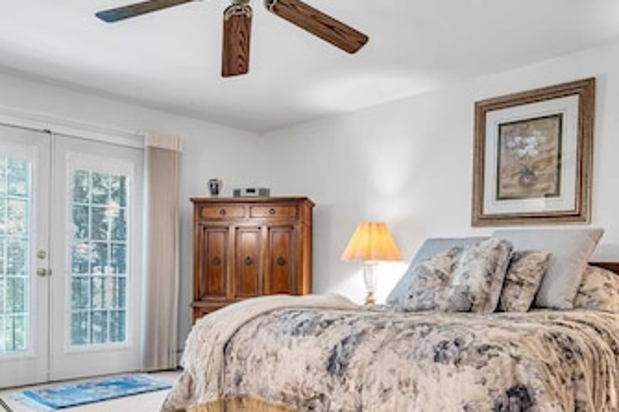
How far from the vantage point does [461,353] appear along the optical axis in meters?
1.76

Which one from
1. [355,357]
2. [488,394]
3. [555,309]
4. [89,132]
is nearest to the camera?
[488,394]

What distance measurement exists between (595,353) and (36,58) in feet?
12.8

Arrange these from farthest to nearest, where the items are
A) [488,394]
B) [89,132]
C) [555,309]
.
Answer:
[89,132], [555,309], [488,394]

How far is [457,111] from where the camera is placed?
4499 millimetres

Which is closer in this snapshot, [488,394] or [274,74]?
[488,394]

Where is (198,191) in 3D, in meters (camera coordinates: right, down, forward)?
(-1.10, -0.13, 5.57)

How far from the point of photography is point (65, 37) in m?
3.67

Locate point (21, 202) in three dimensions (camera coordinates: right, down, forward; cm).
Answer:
(-228, -1, 443)

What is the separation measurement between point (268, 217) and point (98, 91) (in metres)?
1.75

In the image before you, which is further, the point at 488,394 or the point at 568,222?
the point at 568,222

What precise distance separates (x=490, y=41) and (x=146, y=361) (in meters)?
3.81

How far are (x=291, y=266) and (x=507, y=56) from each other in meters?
2.37

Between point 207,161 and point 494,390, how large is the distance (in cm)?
442

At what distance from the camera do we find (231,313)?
2.68 m

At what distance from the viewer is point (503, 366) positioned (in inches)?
66.3

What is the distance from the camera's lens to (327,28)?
8.77ft

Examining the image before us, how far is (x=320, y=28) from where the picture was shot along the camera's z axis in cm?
268

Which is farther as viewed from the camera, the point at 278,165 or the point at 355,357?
the point at 278,165

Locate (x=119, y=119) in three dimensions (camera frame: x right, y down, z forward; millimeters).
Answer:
(-1675, -741, 5022)

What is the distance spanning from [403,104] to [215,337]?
2.98 meters

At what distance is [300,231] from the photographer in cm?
499

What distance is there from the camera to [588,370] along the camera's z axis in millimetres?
2098
